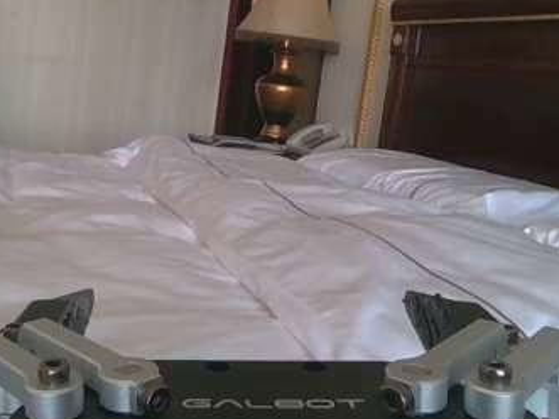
Along the camera's viewing axis, point 46,26 is 3.5 m out.
Looking through the camera, point 147,68 is about 3.8 m away.
The distance from the camera to point 103,85 is 3.7 m.
Out of point 441,53 and point 554,4, closest to the camera is point 554,4.
